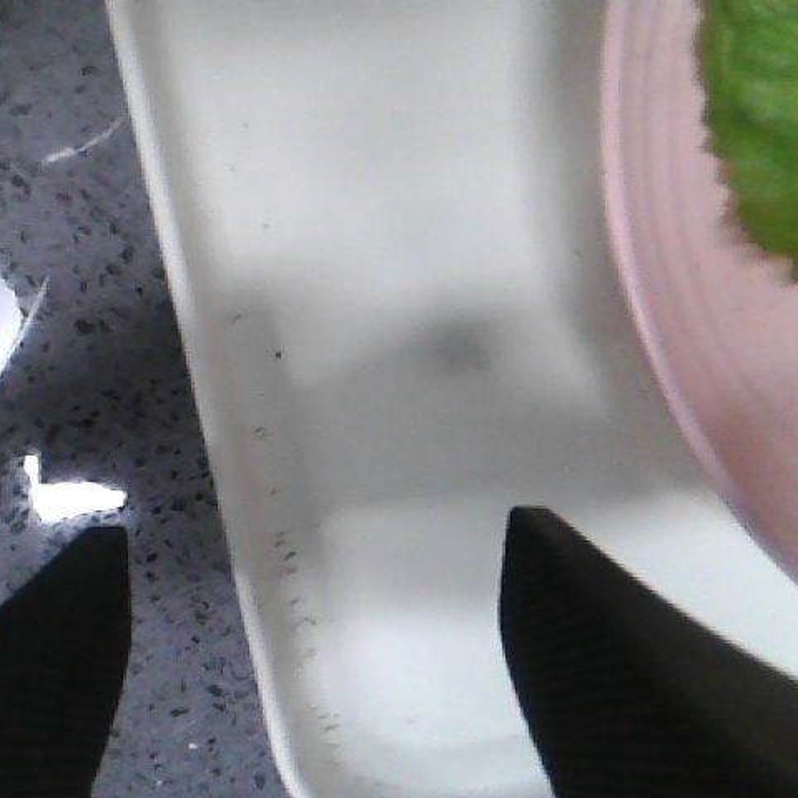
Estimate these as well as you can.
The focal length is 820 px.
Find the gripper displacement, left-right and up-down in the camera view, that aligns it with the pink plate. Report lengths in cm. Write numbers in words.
Right: eight centimetres; up: two centimetres.
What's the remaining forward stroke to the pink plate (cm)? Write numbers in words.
Four centimetres.
